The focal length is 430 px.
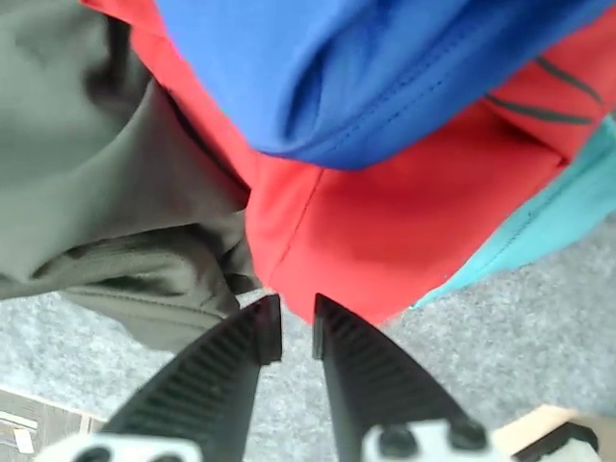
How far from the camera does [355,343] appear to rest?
0.106m

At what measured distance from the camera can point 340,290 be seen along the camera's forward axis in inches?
6.10

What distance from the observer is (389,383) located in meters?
0.092

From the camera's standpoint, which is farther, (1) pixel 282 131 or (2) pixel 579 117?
(2) pixel 579 117

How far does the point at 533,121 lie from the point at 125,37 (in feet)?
0.455

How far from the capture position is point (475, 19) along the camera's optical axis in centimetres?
11.2

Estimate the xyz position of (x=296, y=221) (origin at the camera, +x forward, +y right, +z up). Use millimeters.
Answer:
(153, -3, 4)

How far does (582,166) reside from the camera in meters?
0.172

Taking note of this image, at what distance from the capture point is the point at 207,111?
152mm

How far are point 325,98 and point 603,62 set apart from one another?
8.4 centimetres

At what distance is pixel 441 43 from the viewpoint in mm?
116

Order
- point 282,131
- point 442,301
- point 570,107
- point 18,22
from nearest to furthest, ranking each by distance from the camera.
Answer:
point 282,131
point 570,107
point 18,22
point 442,301

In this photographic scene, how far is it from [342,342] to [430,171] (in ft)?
0.206

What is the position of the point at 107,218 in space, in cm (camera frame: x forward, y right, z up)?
(12.4, -5.7, 0.4)

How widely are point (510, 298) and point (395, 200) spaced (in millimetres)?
99

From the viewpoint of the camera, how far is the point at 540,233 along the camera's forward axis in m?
0.179

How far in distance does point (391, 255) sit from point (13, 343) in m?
0.214

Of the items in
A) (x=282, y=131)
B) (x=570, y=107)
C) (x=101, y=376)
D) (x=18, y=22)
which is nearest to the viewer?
(x=282, y=131)

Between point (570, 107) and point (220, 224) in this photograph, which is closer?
point (570, 107)

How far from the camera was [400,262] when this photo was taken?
146 mm

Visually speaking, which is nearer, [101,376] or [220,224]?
[220,224]

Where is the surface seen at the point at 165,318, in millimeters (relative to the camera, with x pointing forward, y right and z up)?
(170, -55, -34)

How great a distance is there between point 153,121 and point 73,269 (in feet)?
0.177
